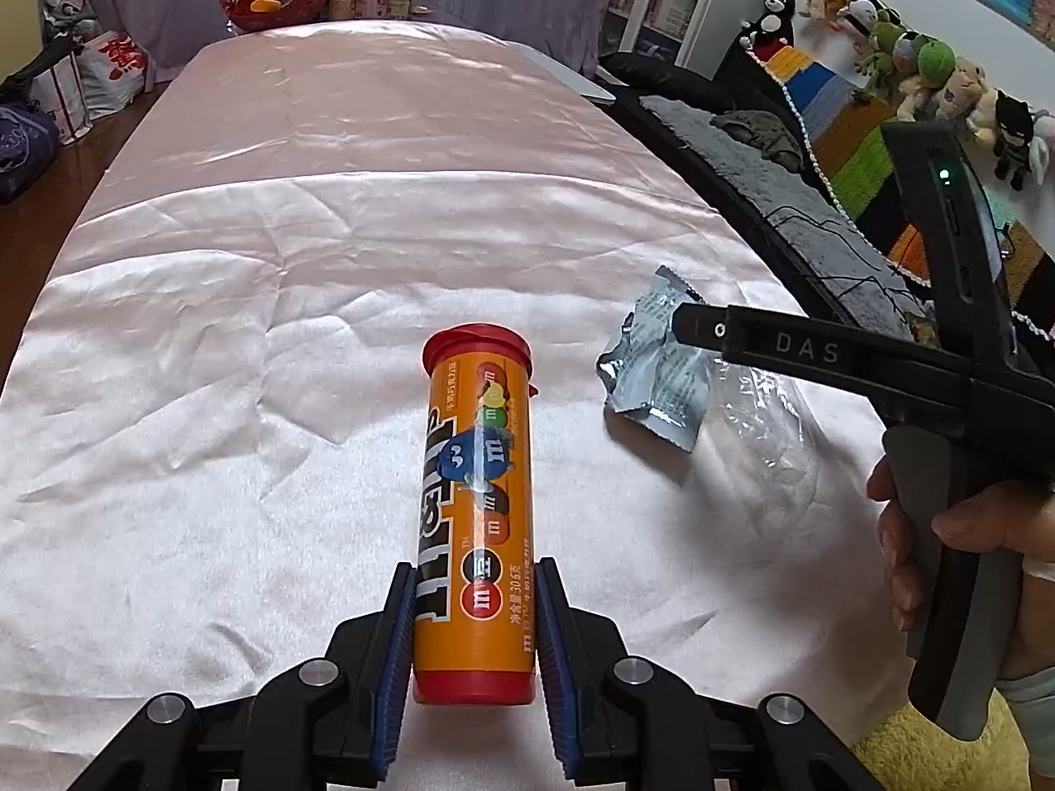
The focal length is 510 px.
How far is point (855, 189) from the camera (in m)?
1.04
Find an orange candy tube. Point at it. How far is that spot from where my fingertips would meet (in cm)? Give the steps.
Where the fingertips would meet: pixel (476, 581), depth ≈ 13.1 cm
Orange candy tube: pixel (474, 528), depth ≈ 10.9 cm
Forward = object depth − fingertip depth = 10.9 − 13.1 = -2.2 cm
Right of the fingertips ≈ 0.0 cm
Down from the fingertips ≈ -1.8 cm
Total distance = √(forward² + right² + down²) = √((-2.2)² + 0.0² + (-1.8)²) = 2.8 cm
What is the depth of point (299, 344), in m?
0.22
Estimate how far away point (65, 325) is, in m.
0.20
